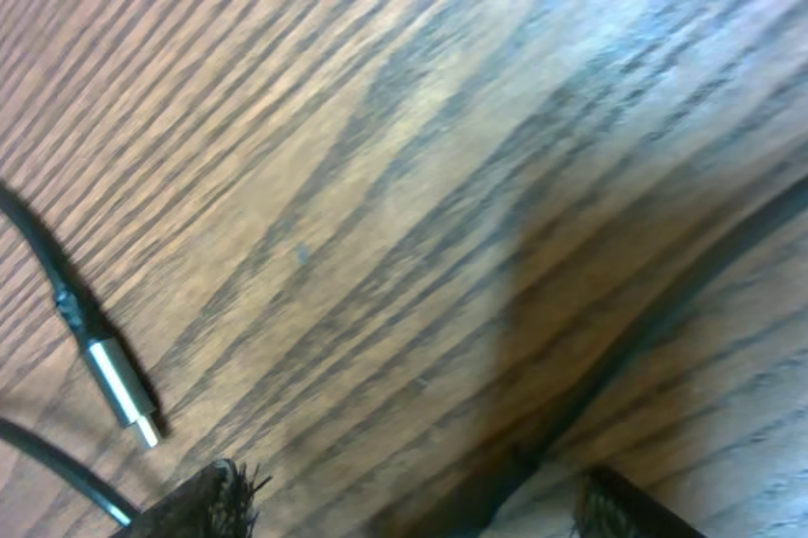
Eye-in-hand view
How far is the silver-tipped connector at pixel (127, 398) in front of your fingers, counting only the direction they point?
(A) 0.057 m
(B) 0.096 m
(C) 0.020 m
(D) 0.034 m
D
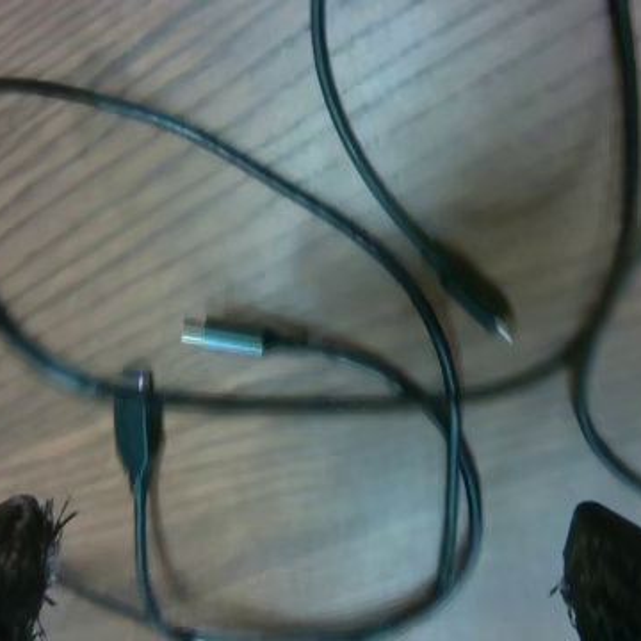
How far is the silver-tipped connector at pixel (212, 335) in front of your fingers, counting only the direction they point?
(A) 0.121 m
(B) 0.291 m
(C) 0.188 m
A
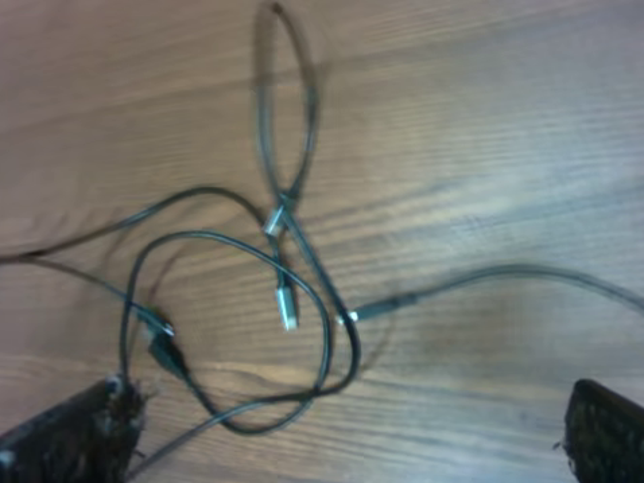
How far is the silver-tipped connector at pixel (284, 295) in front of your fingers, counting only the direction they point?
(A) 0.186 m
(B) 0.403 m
A
